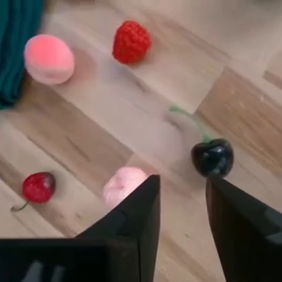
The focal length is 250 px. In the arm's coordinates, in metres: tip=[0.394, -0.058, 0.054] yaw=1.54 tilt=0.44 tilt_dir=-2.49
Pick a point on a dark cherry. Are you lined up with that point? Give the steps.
Dark cherry: pixel (212, 157)
Going straight down, the gripper lands at: (201, 170)
Gap right in the picture ≈ 0.007 m
Gap up in the picture ≈ 0.008 m
Picture right, in the arm's axes = (cos(yaw), sin(yaw)) = (cos(1.54), sin(1.54)) = (0.031, 1.000)
Picture up, in the arm's axes = (-sin(yaw), cos(yaw)) = (-1.000, 0.031)
Move = gap right × picture right + gap up × picture up = 0.007 × (0.031, 1.000) + 0.008 × (-1.000, 0.031) = (-0.008, 0.007) m
Target = tip + move = (0.394, -0.058) + (-0.008, 0.007) = (0.386, -0.051) m
Length of the move = √((-0.008)² + 0.007²) = 0.011 m
Lined up (within 0.02 m)? 0.011 < 0.02, so yes
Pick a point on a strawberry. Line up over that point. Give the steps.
Strawberry: pixel (132, 40)
Going straight down, the gripper lands at: (201, 170)
Gap right in the picture ≈ -0.041 m
Gap up in the picture ≈ 0.079 m
Picture right, in the arm's axes = (cos(yaw), sin(yaw)) = (cos(1.54), sin(1.54)) = (0.031, 1.000)
Picture up, in the arm's axes = (-sin(yaw), cos(yaw)) = (-1.000, 0.031)
Move = gap right × picture right + gap up × picture up = -0.041 × (0.031, 1.000) + 0.079 × (-1.000, 0.031) = (-0.080, -0.039) m
Target = tip + move = (0.394, -0.058) + (-0.080, -0.039) = (0.314, -0.097) m
Length of the move = √((-0.080)² + (-0.039)²) = 0.089 m
Lined up before moving (within 0.02 m)? 0.089 ≥ 0.02, so no
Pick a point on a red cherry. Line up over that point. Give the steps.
Red cherry: pixel (38, 186)
Going straight down, the gripper lands at: (201, 170)
Gap right in the picture ≈ -0.116 m
Gap up in the picture ≈ -0.016 m
Picture right, in the arm's axes = (cos(yaw), sin(yaw)) = (cos(1.54), sin(1.54)) = (0.031, 1.000)
Picture up, in the arm's axes = (-sin(yaw), cos(yaw)) = (-1.000, 0.031)
Move = gap right × picture right + gap up × picture up = -0.116 × (0.031, 1.000) + (-0.016) × (-1.000, 0.031) = (0.012, -0.116) m
Target = tip + move = (0.394, -0.058) + (0.012, -0.116) = (0.406, -0.174) m
Length of the move = √(0.012² + (-0.116)²) = 0.117 m
Lined up before moving (within 0.02 m)? 0.117 ≥ 0.02, so no
